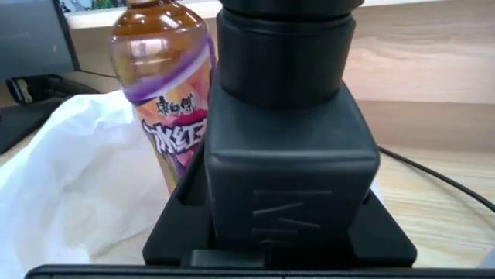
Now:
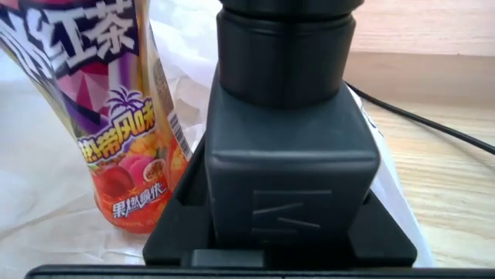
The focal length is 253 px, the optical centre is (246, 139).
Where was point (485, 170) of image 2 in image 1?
[454, 203]
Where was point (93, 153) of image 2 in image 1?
hidden
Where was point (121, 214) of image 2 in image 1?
hidden
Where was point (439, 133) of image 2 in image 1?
[422, 173]
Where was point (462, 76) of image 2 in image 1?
[448, 122]
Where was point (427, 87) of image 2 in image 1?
[417, 133]
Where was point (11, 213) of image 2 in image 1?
[115, 229]
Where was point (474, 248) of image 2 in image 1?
[435, 260]
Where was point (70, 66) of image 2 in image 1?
[183, 147]
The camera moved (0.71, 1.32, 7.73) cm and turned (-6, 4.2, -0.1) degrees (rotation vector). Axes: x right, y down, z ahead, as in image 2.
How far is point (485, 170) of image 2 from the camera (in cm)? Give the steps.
In image 1: (454, 203)
Lens distortion: small
With the camera's turn undone = (454, 203) rotated by (6, -4.2, 0.1) degrees = (421, 173)
Parallax in x = 421 - 485 = -64 px
Pixels from centre = 421 - 246 = 175 px
Depth = (focal length × move right - pixels from centre × move ahead) / parallax = (253 × 0.71 - 175 × 7.73) / (-64) = (179.63 - 1352.75) / (-64) = -1173.12 / (-64) = 18.3 cm
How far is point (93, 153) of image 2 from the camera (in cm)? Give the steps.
In image 1: hidden, so can't triangulate
Depth ≈ 11.3 cm
